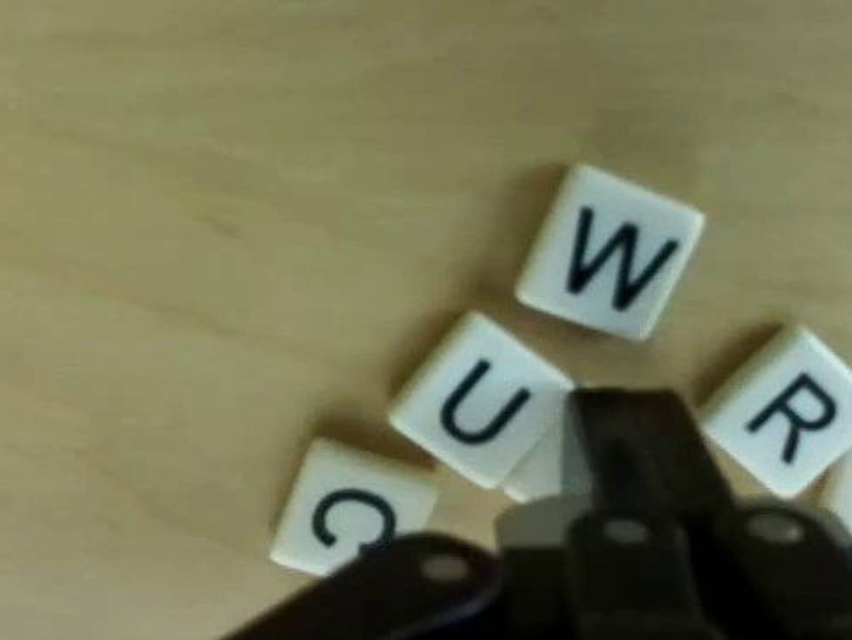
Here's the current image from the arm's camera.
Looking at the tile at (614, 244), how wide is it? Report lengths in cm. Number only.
1.9

